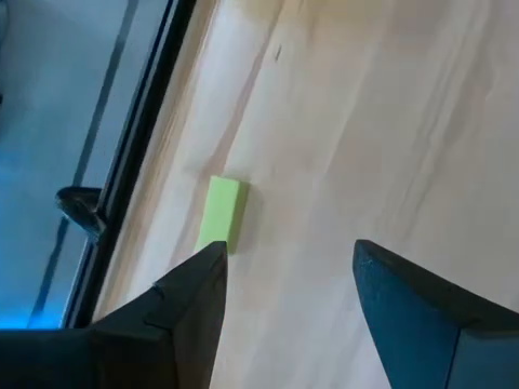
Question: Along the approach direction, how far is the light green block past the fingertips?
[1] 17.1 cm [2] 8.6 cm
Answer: [1]

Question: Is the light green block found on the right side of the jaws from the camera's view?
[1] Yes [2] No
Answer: [2]

